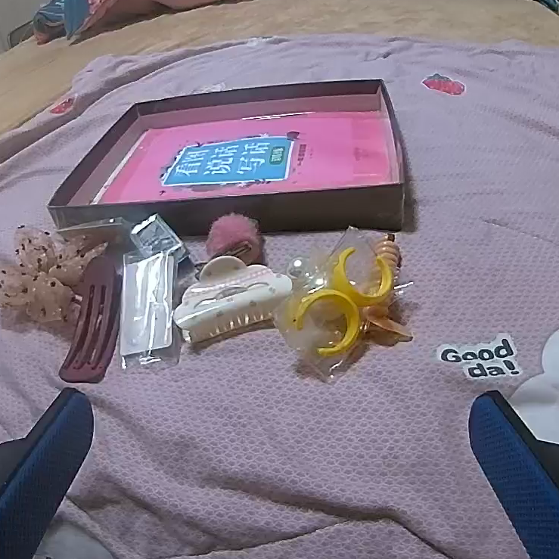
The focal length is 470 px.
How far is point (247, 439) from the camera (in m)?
0.233
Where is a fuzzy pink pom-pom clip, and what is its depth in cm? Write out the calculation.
Location: (234, 231)
Opposite edges: (207, 239), (263, 239)
Size in pixels = 263 - 207 = 56 px
True size ≈ 3.9 cm
Depth = focal length · true size / size in pixels = 470 · 3.9 / 56 = 32.7 cm
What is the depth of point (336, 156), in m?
0.433
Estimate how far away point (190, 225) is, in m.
0.363
